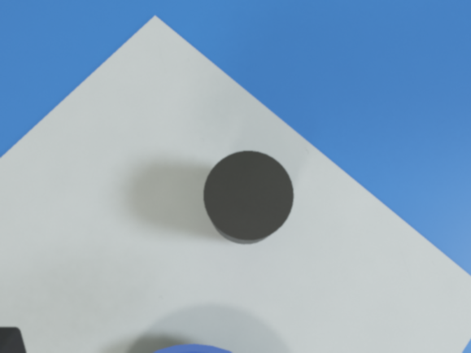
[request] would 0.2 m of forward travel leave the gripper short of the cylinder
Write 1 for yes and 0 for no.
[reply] 0
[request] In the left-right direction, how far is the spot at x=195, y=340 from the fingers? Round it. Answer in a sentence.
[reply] Centering the tool tip on the spot at x=195, y=340 calls for a sideways translation of 0.03 m left.
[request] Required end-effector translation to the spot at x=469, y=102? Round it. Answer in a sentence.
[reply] To land the fingertips on the spot at x=469, y=102, translate the gripper 0.12 m right, 0.02 m up and 0.16 m forward.
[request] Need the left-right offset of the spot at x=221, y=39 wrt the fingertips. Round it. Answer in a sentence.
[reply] In the left-right direction, the spot at x=221, y=39 is displaced from the claw by 0.02 m left.
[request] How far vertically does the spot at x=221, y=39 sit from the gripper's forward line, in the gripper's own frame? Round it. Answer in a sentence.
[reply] For the arm to point straight at the spot at x=221, y=39, its up/down shift in the gripper's own frame is 0.05 m up.
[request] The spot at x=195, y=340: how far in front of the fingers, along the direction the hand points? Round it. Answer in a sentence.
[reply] Only counting the approach direction, the spot at x=195, y=340 is forward of the fingertip plane by 0.07 m.
